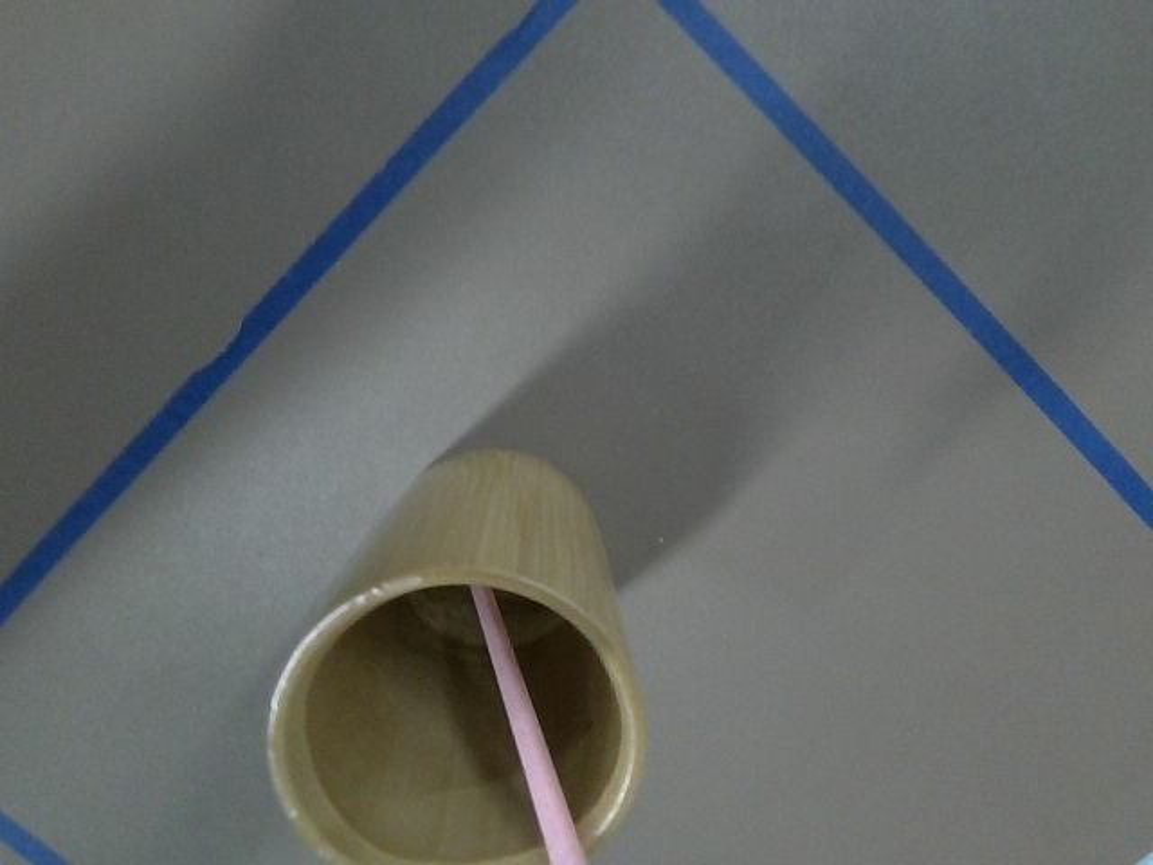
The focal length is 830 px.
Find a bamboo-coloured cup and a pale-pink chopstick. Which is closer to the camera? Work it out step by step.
Bamboo-coloured cup: pixel (393, 764), depth ≈ 22.2 cm
Pale-pink chopstick: pixel (526, 719), depth ≈ 19.9 cm
Comparison: 19.9 < 22.2
Closer to the camera: pale-pink chopstick
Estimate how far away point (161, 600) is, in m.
0.308
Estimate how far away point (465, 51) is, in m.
0.276
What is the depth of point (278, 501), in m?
0.303
